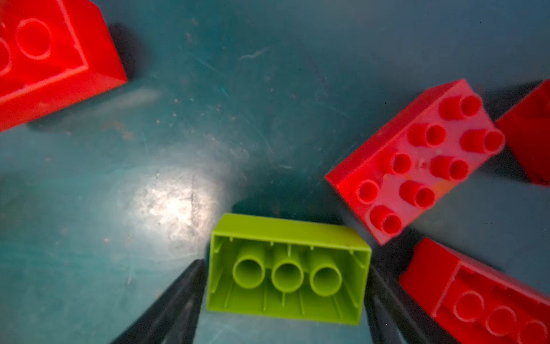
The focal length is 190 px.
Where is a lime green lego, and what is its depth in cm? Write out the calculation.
Pixel: (287, 269)
Edge pixels: (209, 260), (366, 277)
Size in pixels = sqrt((366 - 209)^2 + (277 - 260)^2) = 158 px
Real size ≈ 6.4 cm
Distance from the camera = focal length * real size / size in pixels = 190 * 6.4 / 158 = 7.7 cm
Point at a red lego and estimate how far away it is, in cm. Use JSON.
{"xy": [424, 152], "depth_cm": 8.0}
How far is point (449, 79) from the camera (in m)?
0.096
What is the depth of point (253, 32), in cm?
9.2
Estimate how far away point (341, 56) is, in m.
0.094
